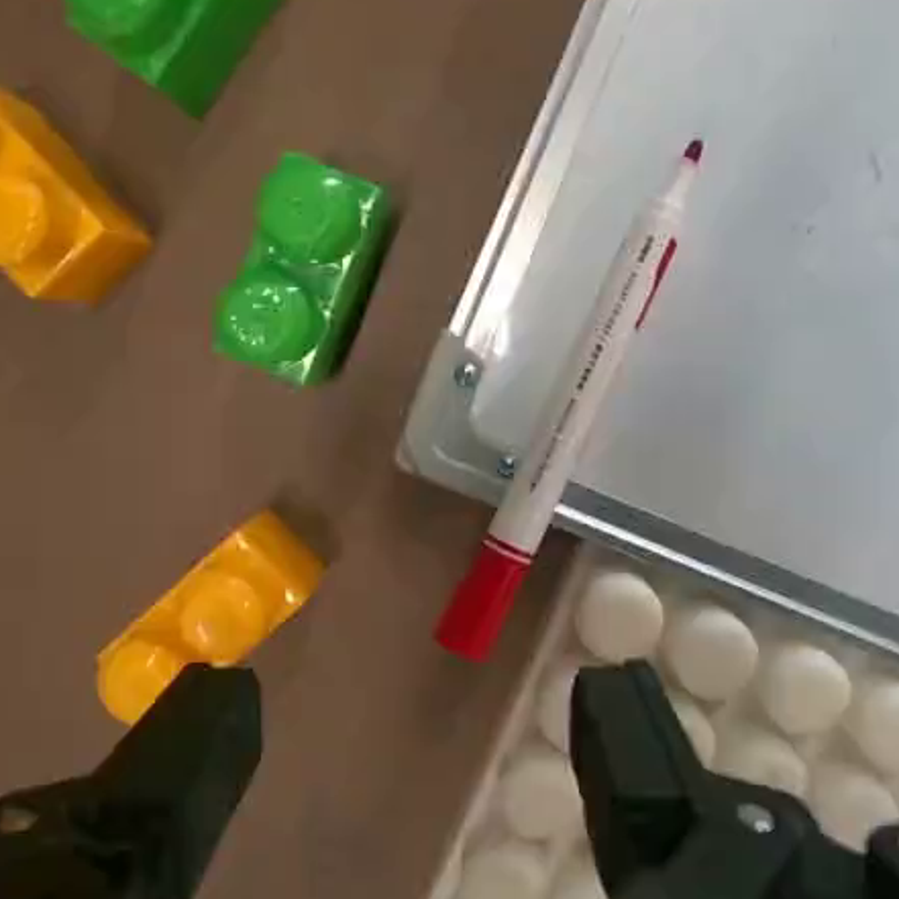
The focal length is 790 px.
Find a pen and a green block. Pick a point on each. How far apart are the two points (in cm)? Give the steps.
Pen: at (582, 400), depth ≈ 22.4 cm
Green block: at (296, 266), depth ≈ 22.6 cm
Offset across the image ≈ 9.0 cm
Depth offset = 22.6 - 22.4 = 0.2 cm
Total distance = √(offset across the image² + depth offset²) = √(9.0² + 0.2²) = 9.0 cm
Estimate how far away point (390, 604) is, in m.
0.279
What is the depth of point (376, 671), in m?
0.282
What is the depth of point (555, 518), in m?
0.242
